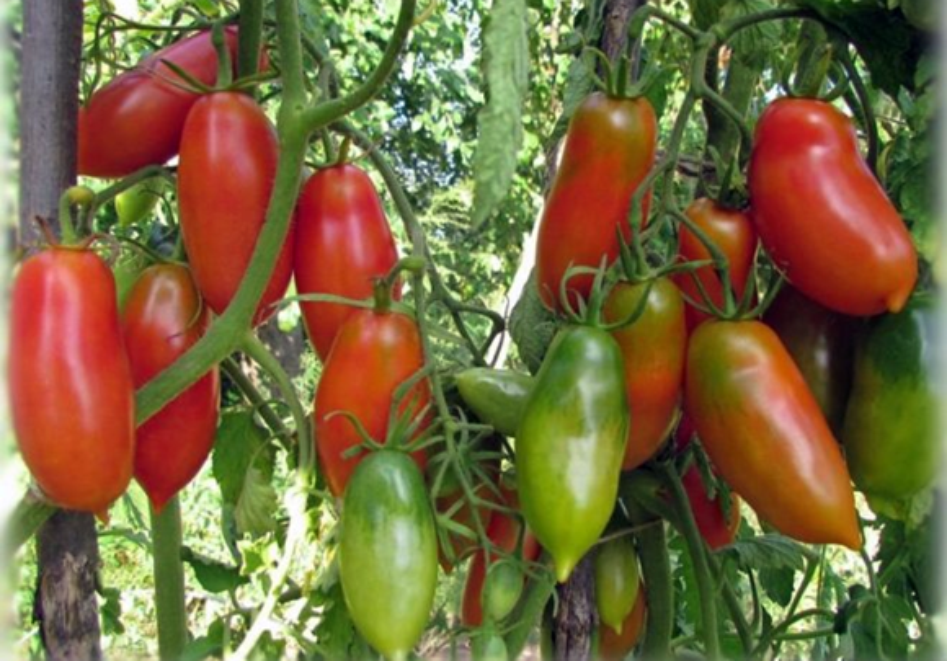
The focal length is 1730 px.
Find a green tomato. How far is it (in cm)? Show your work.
Position in the image: (572, 444)
Endpoints: (559, 578), (585, 327)
Apparent size = √((585 - 559)² + (578 - 327)²) = 252 px
Physical size ≈ 9.8 cm
Depth = focal length × physical size / apparent size = 1730 × 9.8 / 252 = 67.3 cm
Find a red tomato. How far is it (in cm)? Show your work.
Position in the image: (71, 381)
Endpoints: (57, 247), (90, 511)
Apparent size = √((90 - 57)² + (511 - 247)²) = 266 px
Physical size ≈ 10.3 cm
Depth = focal length × physical size / apparent size = 1730 × 10.3 / 266 = 67.0 cm
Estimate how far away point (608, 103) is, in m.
0.738
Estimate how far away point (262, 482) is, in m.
0.816
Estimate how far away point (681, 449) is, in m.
0.791
